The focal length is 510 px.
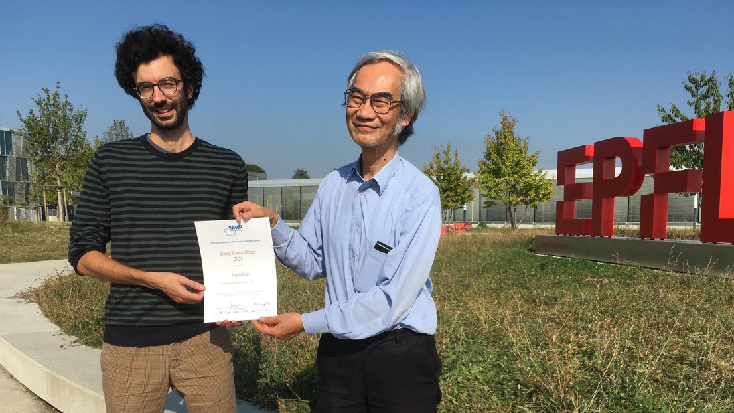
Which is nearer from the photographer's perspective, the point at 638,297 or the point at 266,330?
the point at 266,330

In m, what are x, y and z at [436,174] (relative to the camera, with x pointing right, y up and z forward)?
(4.47, 2.03, 32.78)

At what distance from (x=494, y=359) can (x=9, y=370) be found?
4.82m

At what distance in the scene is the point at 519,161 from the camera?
2778cm

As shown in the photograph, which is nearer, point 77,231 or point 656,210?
point 77,231

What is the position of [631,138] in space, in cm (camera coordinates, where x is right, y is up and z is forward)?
(643, 165, 1238)

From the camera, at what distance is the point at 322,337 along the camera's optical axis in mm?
2037

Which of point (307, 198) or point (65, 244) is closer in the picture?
point (65, 244)

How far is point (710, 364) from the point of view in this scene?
394 centimetres

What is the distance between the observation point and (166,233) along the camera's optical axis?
212cm

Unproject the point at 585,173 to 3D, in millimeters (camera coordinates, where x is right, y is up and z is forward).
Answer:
(16642, 2508, 38844)

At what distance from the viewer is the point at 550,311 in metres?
5.61

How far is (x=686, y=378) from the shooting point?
3.74m

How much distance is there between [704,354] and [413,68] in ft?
12.6

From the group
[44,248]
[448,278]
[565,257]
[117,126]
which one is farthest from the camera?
[117,126]

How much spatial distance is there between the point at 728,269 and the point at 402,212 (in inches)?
367

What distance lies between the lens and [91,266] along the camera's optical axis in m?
2.03

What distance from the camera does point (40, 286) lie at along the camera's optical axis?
28.8 feet

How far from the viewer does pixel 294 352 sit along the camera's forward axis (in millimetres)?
4160

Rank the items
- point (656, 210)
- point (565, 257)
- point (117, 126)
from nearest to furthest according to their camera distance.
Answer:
1. point (656, 210)
2. point (565, 257)
3. point (117, 126)

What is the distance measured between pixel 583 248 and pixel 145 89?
42.9 ft

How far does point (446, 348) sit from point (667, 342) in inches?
75.3

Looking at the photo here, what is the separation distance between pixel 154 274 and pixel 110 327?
38cm
